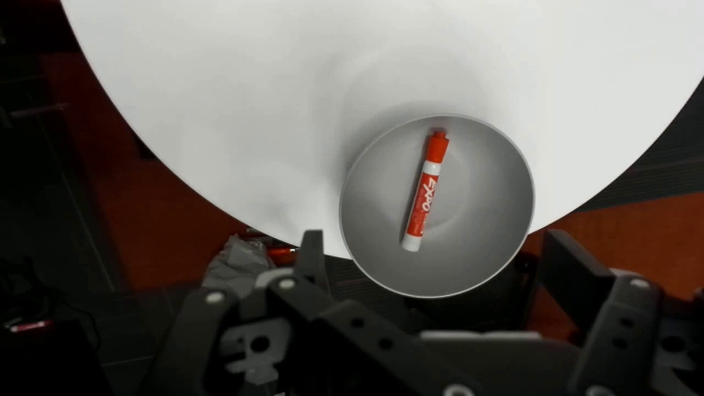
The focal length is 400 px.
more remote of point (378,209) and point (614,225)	Point (614,225).
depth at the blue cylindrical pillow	Not found.
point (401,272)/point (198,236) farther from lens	Point (198,236).
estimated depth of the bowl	0.40m.
